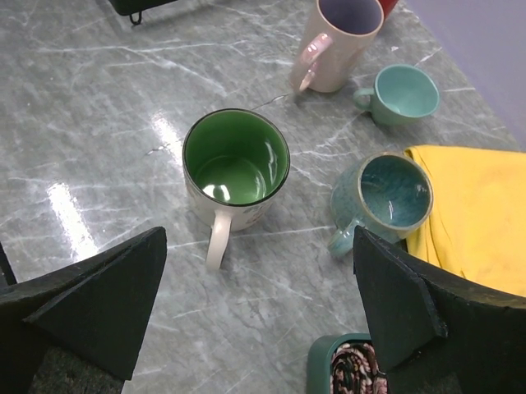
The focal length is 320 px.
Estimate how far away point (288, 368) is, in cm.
35.5
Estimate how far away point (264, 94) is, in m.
0.462
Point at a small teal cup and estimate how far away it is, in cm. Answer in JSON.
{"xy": [382, 194], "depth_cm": 42.9}
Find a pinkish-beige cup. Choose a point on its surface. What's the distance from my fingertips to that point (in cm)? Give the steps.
Where the fingertips would meet: pixel (257, 235), depth ≈ 14.9 cm
Pinkish-beige cup: pixel (337, 43), depth ≈ 38.3 cm
Forward = object depth - fingertip depth = 38.3 - 14.9 = 23.4 cm
Right of the fingertips ≈ 8.7 cm
Down from the fingertips ≈ -20.0 cm
Total distance = √(forward² + right² + down²) = √(23.4² + 8.7² + (-20.0)²) = 32.0 cm
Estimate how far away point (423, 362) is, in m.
0.079
